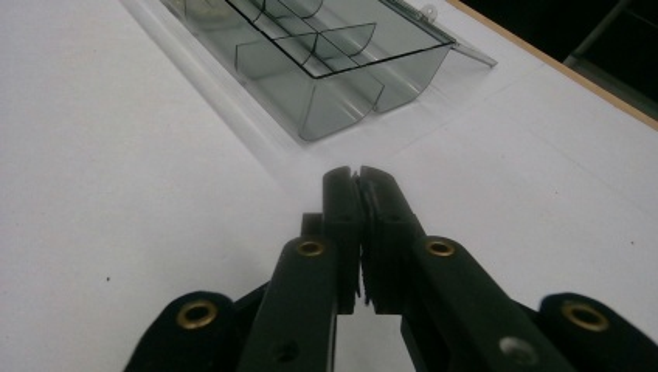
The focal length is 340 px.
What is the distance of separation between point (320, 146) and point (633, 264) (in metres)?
0.193

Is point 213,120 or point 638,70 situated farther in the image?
point 638,70

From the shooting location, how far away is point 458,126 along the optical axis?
238mm

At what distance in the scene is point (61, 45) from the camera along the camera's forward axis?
187mm

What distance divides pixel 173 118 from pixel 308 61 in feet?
0.328

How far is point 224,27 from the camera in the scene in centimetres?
18.5

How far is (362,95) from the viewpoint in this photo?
0.606ft

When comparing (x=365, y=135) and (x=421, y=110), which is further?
(x=421, y=110)

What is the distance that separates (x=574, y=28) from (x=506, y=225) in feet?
5.072

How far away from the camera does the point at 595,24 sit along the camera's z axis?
1.255m

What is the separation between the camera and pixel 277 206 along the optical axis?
0.509 ft

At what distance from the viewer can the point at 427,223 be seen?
17.2cm

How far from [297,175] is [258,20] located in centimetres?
14.6

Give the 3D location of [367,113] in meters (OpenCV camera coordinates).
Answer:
(0.024, -0.044, 0.206)

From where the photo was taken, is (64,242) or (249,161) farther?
(249,161)

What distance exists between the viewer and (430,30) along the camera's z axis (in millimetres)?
221

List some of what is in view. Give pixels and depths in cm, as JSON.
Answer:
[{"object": "box", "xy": [326, 59], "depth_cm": 23.2}]

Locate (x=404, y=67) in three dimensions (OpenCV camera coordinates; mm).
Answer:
(44, -68, 194)
